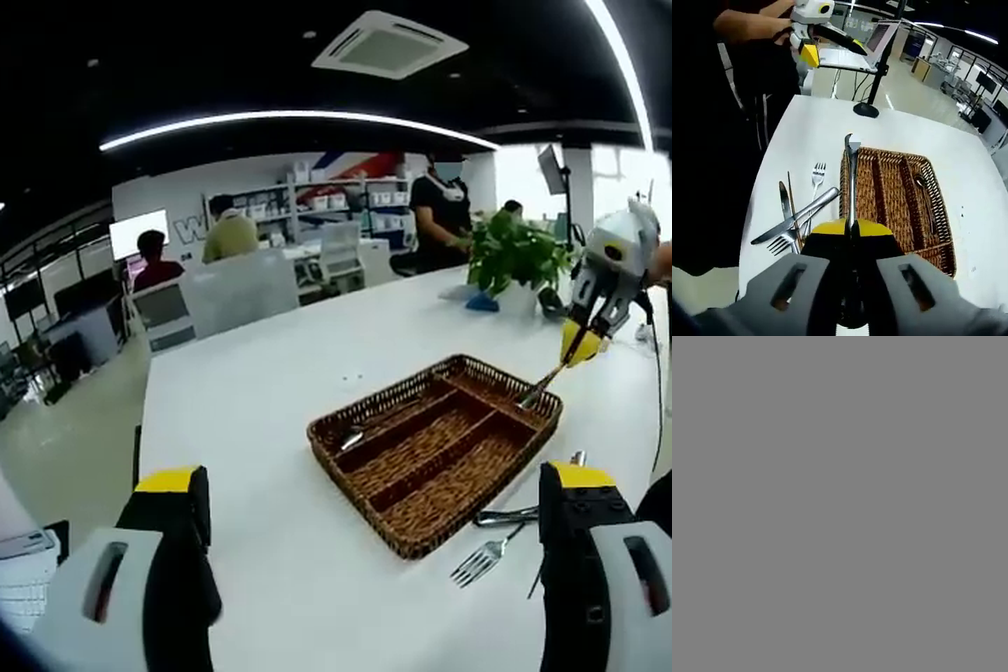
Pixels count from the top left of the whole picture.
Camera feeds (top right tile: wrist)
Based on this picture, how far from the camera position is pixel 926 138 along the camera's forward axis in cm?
52.6

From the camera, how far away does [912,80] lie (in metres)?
3.61

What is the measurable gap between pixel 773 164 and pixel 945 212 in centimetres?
45.3

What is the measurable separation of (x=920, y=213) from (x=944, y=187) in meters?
0.20

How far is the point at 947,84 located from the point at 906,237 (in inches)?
222.76

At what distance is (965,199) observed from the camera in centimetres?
37.4

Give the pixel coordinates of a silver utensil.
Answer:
[850, 178]

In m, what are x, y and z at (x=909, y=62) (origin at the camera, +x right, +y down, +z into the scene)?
(2.896, -4.481, 4.593)

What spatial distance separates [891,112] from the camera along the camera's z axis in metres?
0.59

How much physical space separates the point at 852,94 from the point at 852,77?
0.87 metres

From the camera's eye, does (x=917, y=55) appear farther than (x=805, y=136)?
Yes

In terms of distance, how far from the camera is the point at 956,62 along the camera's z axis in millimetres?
3005

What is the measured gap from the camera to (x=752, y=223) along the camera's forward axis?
0.26m

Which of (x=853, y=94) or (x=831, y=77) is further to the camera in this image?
(x=831, y=77)

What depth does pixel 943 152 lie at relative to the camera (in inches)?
19.50

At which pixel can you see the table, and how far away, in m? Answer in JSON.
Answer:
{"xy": [786, 161], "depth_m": 0.366}

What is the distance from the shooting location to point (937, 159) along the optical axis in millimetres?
465

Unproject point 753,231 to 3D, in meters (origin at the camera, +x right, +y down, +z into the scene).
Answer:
(-0.181, 0.137, 0.250)

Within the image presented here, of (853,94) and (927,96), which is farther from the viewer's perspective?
(927,96)
